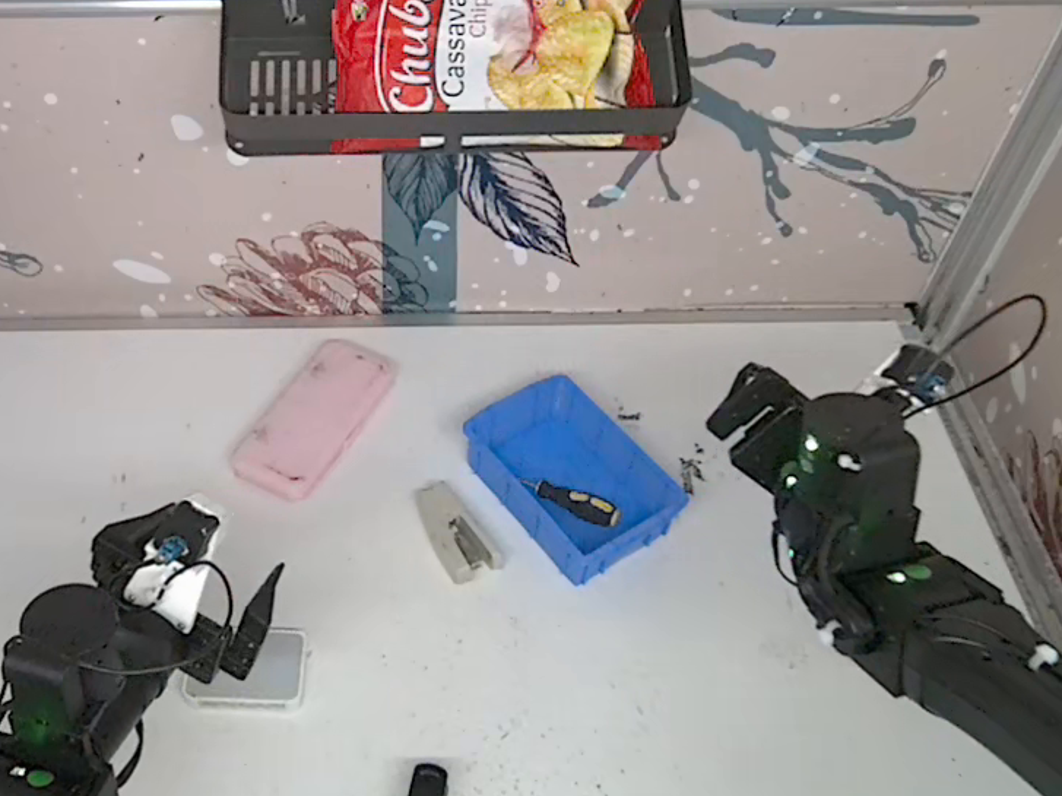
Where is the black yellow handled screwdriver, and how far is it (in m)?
(596, 509), 1.036 m
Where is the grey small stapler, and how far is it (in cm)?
(462, 549), 100.2 cm
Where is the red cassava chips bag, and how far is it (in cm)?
(428, 22), 89.1 cm
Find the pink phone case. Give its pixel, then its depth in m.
(289, 446), 1.099 m
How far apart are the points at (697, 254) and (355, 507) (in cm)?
50.1
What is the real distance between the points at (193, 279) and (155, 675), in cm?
62.4
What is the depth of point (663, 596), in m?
1.017
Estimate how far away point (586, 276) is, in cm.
124.2
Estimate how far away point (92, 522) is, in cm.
105.9
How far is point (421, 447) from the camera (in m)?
1.110
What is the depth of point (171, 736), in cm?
92.0
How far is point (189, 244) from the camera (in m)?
1.200
